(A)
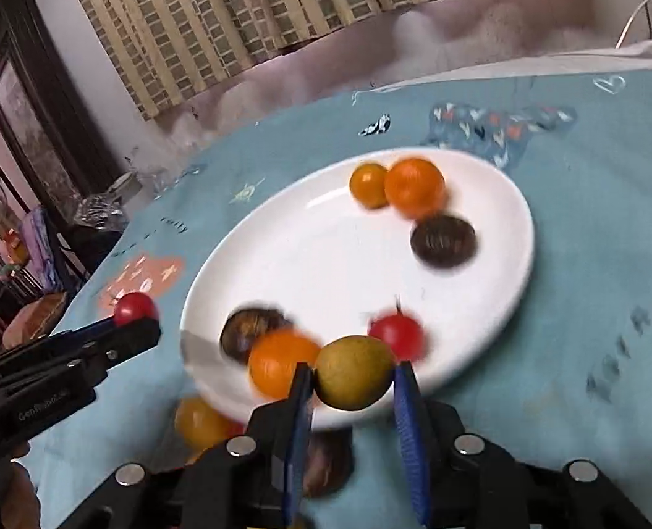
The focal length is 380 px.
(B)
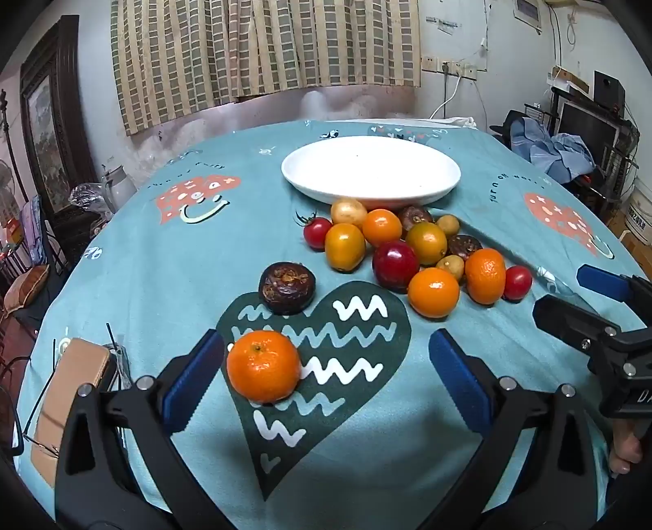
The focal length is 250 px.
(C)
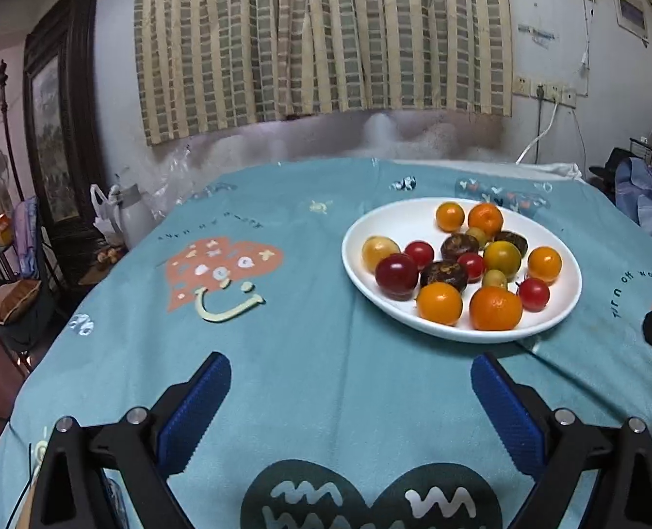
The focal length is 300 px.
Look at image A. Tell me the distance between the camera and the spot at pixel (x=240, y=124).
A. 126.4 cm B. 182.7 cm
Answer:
A.
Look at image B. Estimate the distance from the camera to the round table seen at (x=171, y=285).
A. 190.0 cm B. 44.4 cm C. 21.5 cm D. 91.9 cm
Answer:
C.
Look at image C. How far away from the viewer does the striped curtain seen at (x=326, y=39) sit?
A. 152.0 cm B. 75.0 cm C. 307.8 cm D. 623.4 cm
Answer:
B.
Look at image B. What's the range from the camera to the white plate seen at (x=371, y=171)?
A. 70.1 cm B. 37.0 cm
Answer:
B.
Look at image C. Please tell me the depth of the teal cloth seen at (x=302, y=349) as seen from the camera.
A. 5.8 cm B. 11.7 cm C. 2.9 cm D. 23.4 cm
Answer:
D.
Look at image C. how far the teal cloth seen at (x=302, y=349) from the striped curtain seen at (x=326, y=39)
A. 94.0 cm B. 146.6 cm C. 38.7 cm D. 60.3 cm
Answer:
A.
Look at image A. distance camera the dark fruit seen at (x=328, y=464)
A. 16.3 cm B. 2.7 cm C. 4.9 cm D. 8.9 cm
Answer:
A.
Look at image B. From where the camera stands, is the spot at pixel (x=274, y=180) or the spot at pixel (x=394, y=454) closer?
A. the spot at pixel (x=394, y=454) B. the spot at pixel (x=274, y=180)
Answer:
A.
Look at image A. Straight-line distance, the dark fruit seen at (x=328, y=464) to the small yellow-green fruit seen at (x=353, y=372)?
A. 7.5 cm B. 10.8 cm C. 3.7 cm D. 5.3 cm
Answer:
A.
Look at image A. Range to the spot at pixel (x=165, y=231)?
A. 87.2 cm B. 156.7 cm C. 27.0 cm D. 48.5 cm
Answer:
D.
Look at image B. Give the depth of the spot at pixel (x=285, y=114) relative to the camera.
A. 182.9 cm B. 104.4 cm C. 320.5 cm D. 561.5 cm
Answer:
B.
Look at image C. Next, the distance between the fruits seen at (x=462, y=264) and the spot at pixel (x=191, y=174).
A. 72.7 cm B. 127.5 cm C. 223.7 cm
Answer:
B.
